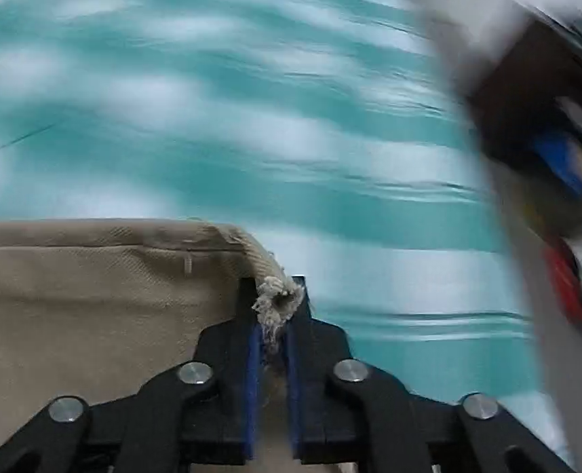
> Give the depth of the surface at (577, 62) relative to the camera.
45.2 in
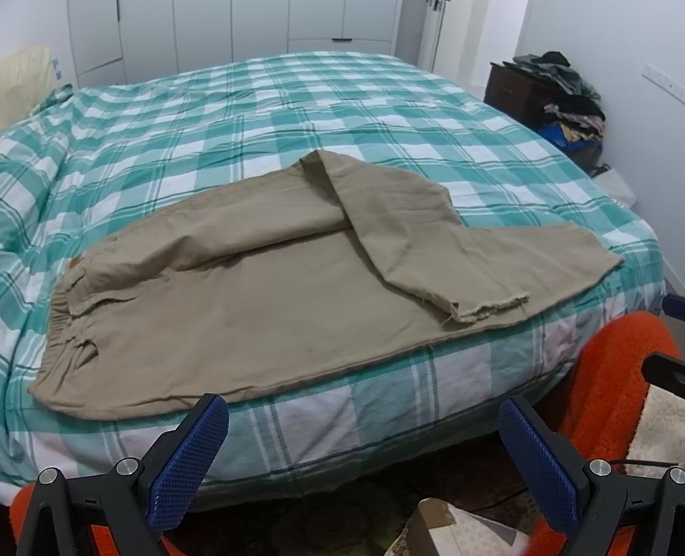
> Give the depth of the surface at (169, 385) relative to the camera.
11.1 in
